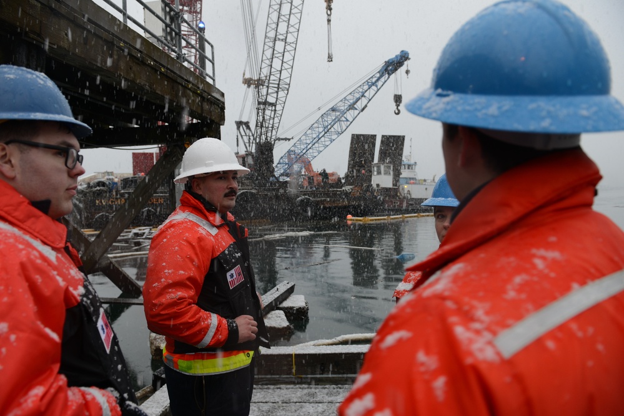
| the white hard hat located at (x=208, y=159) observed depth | 6.6 ft. |
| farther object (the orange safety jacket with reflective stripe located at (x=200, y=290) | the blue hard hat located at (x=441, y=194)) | The blue hard hat. |
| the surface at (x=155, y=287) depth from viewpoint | 5.5 ft. |
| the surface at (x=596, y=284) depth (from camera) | 2.6 ft. |
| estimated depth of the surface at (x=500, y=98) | 2.8 ft. |
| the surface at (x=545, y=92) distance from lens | 2.8 ft. |
